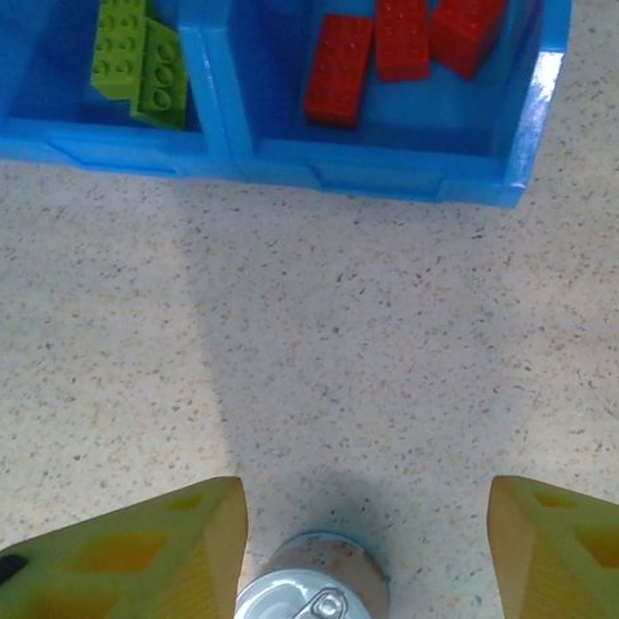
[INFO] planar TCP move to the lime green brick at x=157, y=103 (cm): 13 left / 5 up
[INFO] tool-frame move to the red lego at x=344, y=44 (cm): 1 left / 8 up / 27 forward
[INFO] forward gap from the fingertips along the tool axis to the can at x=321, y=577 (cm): 8
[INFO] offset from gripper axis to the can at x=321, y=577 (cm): 2 left / 14 down
